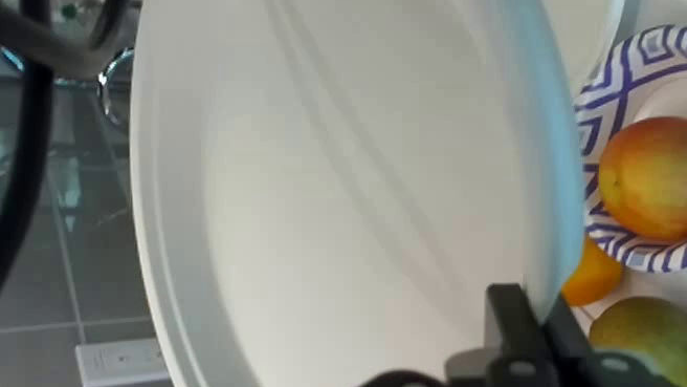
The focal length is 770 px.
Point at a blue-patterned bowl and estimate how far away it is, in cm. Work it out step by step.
Position in the image: (666, 76)
Opposite edges: (660, 27), (681, 269)
Apparent size = sqrt((681 - 660)^2 + (269 - 27)^2) = 243 px
True size: about 15.8 cm
Depth = focal length * true size / apparent size = 770 * 15.8 / 243 = 50.1 cm
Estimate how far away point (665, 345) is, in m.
0.473
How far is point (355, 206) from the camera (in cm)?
21.8
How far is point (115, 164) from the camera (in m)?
1.247
